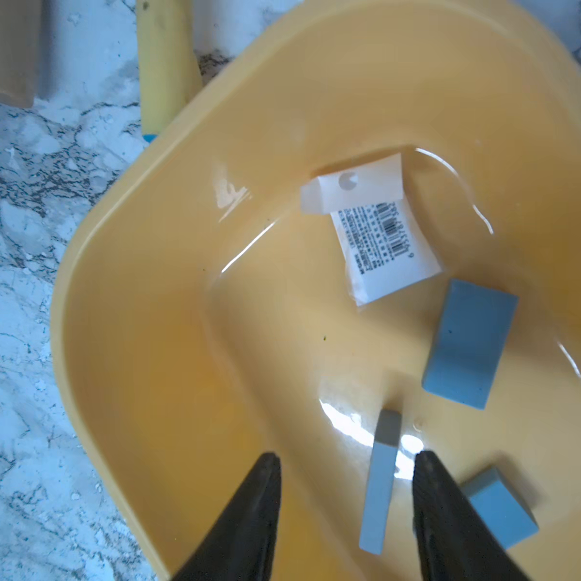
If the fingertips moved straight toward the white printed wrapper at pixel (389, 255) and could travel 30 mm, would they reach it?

No.

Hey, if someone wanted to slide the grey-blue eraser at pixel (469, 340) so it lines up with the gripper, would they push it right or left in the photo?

Left.

